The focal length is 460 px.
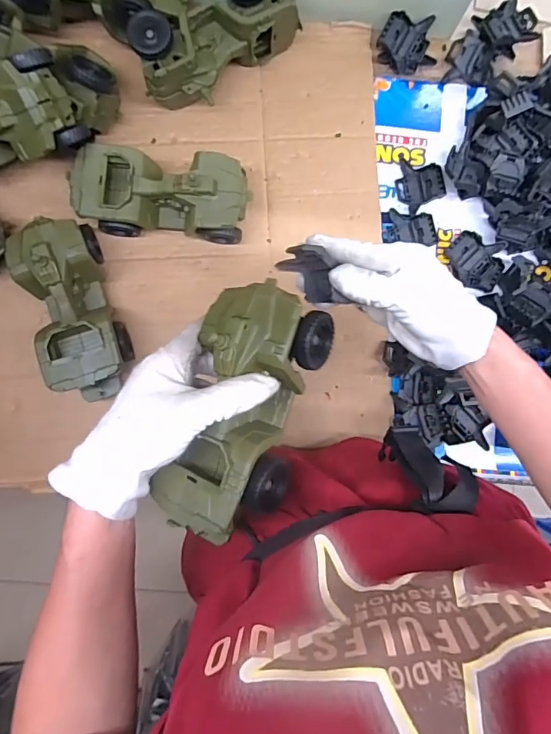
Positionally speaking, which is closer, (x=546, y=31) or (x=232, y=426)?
(x=232, y=426)

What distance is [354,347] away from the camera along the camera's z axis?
21.30 inches

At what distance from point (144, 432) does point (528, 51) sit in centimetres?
62.9

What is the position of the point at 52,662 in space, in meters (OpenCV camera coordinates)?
(-0.143, 0.189, 0.306)

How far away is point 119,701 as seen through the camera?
320mm

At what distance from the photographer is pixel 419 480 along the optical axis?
1.171 ft

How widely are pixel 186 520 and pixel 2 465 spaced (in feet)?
1.051

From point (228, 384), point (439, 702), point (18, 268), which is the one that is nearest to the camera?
point (439, 702)

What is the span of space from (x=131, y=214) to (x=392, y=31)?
1.206 feet

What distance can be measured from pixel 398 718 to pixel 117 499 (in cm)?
19.9

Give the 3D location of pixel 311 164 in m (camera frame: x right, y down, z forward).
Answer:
(0.043, -0.242, 0.541)

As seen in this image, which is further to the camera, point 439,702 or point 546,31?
point 546,31

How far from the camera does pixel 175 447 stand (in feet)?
1.028

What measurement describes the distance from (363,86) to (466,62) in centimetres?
12.6

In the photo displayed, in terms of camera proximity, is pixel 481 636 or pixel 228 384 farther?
pixel 228 384

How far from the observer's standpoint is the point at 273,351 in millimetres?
313

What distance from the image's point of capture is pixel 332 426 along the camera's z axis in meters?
0.532

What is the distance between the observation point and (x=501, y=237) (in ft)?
1.716

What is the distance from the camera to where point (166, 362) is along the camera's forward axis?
13.10 inches

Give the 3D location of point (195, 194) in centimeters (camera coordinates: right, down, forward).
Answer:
(-8.1, -17.4, 46.2)

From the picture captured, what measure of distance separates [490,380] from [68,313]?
1.309 feet

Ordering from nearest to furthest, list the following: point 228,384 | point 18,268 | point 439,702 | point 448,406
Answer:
point 439,702
point 228,384
point 18,268
point 448,406

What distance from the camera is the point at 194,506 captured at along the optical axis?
12.59 inches
